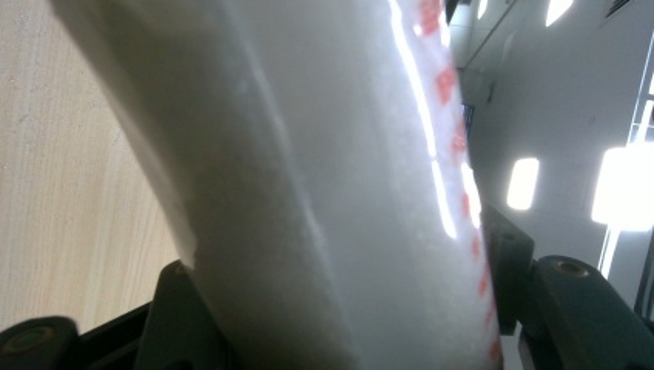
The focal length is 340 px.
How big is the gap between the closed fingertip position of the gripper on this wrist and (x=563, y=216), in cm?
243.3

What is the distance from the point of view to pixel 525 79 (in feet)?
7.820

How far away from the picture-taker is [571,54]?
2031mm

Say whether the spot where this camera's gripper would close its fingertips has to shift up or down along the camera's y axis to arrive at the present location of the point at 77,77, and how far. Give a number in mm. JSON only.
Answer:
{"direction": "up", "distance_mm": 64}

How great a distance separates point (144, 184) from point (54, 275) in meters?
0.080

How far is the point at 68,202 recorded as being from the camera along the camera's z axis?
188mm

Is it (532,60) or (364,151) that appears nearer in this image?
(364,151)

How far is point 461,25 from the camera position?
2730 millimetres

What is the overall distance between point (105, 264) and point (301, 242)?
23.1 centimetres

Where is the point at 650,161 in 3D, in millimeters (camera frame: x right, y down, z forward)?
(1566, -115, 1614)

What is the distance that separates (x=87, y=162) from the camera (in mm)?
194

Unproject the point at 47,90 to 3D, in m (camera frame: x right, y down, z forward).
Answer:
(-0.138, -0.047, 0.164)

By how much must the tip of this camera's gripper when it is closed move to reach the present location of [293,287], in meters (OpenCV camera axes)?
(-0.014, 0.010, -0.058)

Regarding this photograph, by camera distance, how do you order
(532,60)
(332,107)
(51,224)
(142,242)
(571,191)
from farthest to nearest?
1. (532,60)
2. (571,191)
3. (142,242)
4. (51,224)
5. (332,107)

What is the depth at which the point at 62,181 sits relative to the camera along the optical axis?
0.596ft

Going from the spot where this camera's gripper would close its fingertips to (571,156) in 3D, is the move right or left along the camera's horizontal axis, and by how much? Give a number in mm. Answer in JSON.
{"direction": "right", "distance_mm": 1474}

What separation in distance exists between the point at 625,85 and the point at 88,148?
92.05 inches

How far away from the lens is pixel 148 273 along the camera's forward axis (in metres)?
0.273

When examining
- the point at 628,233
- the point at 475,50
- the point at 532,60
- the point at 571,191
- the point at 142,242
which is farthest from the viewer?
the point at 475,50

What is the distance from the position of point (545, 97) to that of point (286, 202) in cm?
268.3

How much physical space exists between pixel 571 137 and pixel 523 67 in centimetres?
67.2

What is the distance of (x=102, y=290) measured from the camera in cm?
22.7

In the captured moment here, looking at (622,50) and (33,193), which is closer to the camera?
(33,193)

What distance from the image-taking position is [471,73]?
2811 mm

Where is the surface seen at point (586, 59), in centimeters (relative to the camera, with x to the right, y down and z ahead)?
(151.7, -73.2, 193.8)

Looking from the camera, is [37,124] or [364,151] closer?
[364,151]
